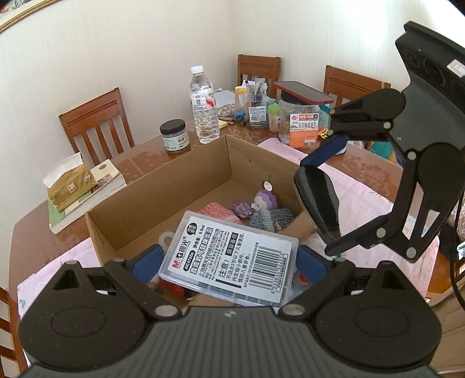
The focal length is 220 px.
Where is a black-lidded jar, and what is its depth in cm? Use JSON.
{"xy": [173, 135], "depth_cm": 54.9}
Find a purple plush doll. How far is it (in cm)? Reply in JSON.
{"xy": [264, 203], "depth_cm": 35.9}
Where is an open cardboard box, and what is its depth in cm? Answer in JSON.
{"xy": [162, 186], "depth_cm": 36.0}
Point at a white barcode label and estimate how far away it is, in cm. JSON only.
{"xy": [232, 259], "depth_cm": 13.8}
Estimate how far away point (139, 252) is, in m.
0.347
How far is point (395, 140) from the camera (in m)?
0.131
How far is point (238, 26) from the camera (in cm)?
123.9
